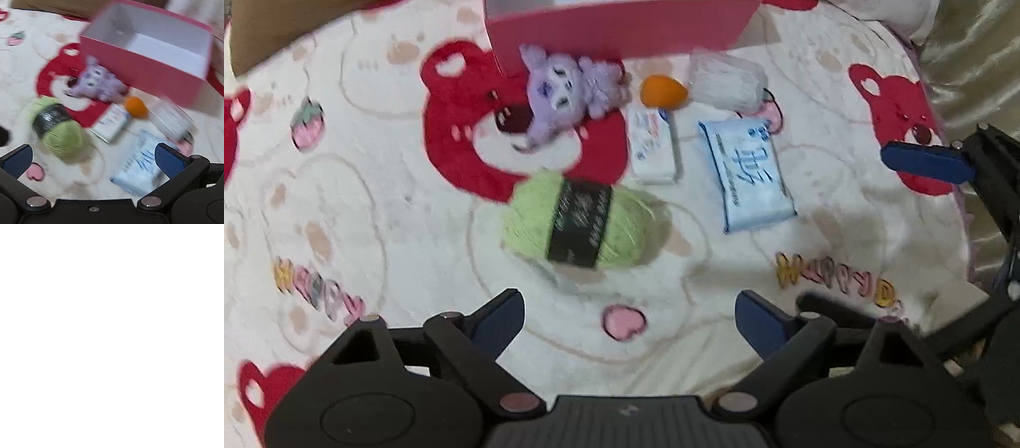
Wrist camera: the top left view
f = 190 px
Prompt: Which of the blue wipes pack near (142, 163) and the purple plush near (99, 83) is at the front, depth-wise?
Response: The blue wipes pack is nearer the lens.

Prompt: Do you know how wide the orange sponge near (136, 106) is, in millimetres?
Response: I'd say 37 millimetres.

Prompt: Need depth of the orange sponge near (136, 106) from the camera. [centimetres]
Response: About 39.5 centimetres from the camera.

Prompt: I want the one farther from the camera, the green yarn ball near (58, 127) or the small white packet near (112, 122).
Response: The small white packet is more distant.

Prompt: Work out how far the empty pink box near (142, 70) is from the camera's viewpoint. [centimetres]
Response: 39.2 centimetres.

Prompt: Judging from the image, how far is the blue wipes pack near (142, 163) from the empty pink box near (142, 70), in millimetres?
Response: Roughly 189 millimetres in a straight line.

